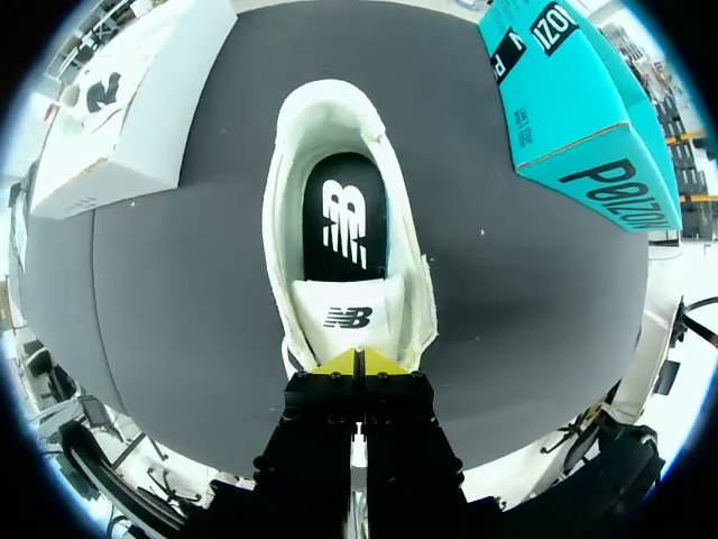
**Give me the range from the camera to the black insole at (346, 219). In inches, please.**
6.1

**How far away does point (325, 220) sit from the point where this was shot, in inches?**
6.2

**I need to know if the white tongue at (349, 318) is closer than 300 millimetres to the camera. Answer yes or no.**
yes

